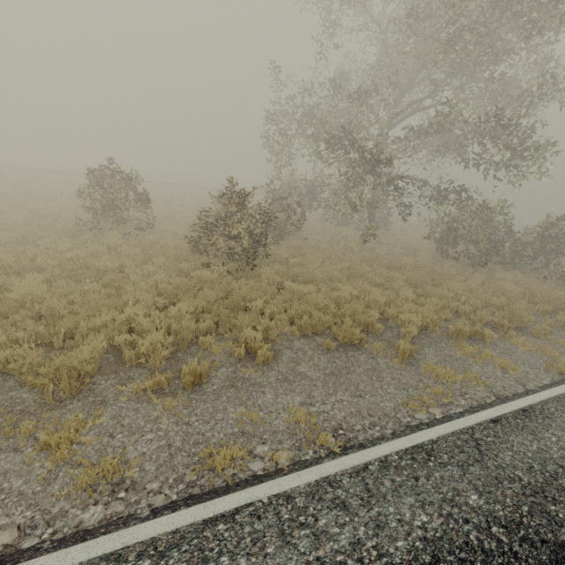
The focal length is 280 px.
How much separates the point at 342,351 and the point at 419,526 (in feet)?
11.7

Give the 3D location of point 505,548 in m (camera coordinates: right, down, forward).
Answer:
(2.34, 2.80, 2.97)

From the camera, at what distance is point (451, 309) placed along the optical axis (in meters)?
9.55

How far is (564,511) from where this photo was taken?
11.2 feet

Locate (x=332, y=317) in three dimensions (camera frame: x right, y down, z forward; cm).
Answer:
(143, 100, 811)

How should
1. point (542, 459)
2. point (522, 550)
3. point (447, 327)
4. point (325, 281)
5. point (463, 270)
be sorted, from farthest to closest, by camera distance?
point (463, 270), point (325, 281), point (447, 327), point (542, 459), point (522, 550)

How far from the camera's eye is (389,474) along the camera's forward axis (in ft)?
12.0

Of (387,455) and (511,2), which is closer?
(387,455)

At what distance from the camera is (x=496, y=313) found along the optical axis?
8969 millimetres

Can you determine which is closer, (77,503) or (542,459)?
(77,503)

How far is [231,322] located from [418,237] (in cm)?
2068

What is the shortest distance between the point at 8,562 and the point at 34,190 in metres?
25.7

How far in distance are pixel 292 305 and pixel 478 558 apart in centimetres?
609

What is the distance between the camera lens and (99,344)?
477 centimetres

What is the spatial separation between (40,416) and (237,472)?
295 centimetres

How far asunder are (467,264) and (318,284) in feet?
32.7

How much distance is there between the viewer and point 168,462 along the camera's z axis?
11.9 ft

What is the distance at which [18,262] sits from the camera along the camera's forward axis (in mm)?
7906

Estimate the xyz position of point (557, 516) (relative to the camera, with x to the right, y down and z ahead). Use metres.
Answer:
(3.26, 2.78, 3.35)

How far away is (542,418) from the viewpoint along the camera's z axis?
4.95 metres

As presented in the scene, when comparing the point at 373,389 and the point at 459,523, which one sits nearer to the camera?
the point at 459,523

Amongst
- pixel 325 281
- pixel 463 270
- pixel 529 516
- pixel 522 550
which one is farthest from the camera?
pixel 463 270

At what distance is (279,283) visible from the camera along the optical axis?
991 cm
